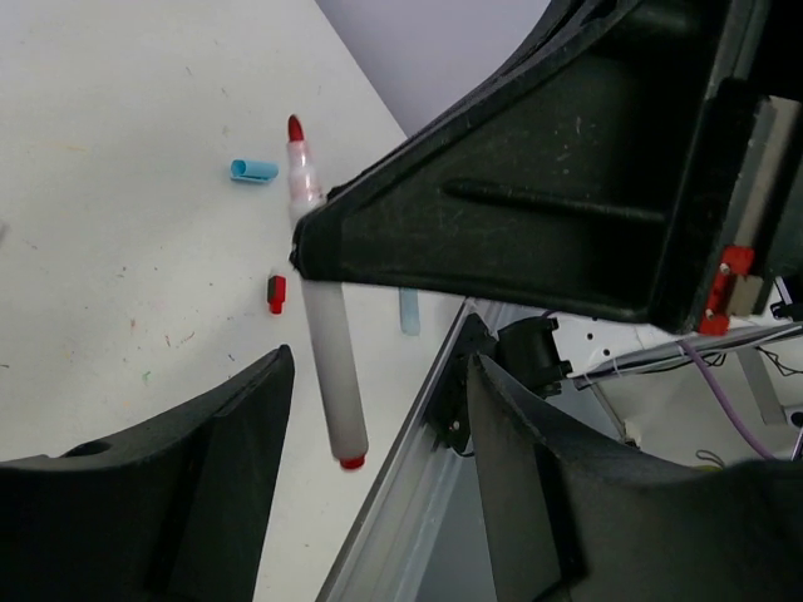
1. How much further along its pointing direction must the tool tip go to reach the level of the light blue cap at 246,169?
Approx. 29.8 centimeters
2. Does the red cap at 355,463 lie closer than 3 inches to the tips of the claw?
Yes
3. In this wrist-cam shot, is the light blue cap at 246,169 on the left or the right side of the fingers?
Left
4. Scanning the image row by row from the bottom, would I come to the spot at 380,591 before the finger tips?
Yes
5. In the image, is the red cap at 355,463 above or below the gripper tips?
Below
